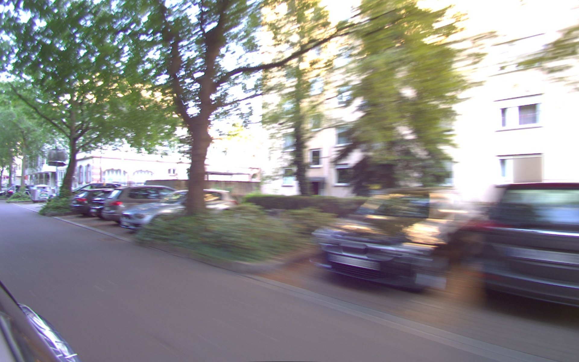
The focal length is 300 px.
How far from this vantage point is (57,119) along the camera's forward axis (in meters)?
18.5

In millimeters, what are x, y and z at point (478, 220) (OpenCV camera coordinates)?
(2663, 540, 4152)

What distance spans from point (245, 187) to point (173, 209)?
15311 mm

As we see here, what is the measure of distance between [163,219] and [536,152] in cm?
1658

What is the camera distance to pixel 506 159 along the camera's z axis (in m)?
15.5

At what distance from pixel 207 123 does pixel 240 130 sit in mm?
6496

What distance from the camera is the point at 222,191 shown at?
12264mm

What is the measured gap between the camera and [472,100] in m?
7.20

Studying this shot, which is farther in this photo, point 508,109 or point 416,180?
point 508,109

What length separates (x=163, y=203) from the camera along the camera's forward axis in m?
10.5

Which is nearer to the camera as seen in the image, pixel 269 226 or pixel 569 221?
pixel 569 221

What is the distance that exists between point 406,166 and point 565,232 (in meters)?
10.9

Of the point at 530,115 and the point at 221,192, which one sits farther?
the point at 530,115

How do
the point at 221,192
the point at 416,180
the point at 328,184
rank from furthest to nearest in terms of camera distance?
the point at 328,184 > the point at 416,180 > the point at 221,192

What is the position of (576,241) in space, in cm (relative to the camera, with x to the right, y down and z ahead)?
(293, 60, 302)

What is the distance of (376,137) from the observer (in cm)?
1205

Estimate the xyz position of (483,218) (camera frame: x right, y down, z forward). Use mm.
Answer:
(2534, 477, 3836)

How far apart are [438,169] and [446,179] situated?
604 millimetres

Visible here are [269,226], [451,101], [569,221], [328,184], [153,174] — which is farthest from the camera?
[153,174]

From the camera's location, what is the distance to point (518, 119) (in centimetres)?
1516

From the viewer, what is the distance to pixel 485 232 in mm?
3695

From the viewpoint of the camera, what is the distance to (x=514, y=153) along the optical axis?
1484 cm

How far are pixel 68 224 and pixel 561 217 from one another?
15537 mm
